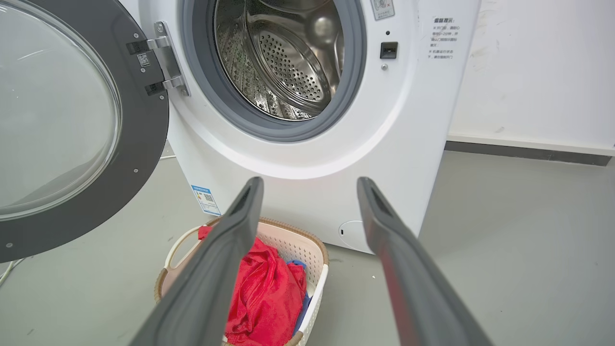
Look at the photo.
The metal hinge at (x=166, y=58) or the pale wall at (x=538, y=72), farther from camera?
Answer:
pale wall
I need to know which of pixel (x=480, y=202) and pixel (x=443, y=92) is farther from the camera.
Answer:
pixel (x=480, y=202)
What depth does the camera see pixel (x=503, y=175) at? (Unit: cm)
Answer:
79.3
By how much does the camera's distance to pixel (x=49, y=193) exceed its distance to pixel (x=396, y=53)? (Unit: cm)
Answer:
6.9
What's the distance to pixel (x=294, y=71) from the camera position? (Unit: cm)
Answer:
76.6
